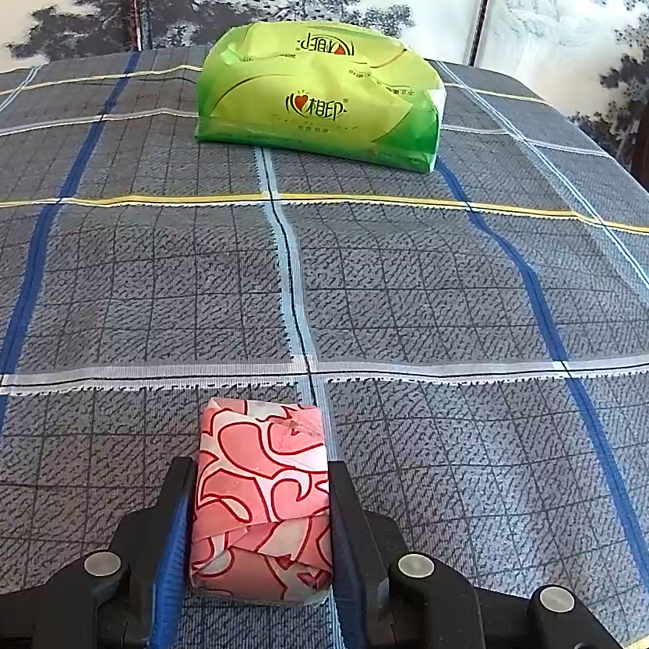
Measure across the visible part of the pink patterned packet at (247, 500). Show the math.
Physical size ≈ 2.9 cm
Edges: (195, 497), (328, 505)
Size in the image = sqrt((328 - 195)^2 + (505 - 497)^2) = 133 px
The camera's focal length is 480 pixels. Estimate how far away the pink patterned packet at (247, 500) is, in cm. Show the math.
Depth = focal length * physical size / size in the image = 480 * 2.9 / 133 = 10.5 cm
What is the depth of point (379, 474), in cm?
13.2
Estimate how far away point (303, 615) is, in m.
0.11
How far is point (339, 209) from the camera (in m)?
0.22
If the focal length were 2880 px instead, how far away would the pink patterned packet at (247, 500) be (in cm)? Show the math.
Depth = focal length * physical size / size in the image = 2880 * 2.9 / 133 = 62.8 cm
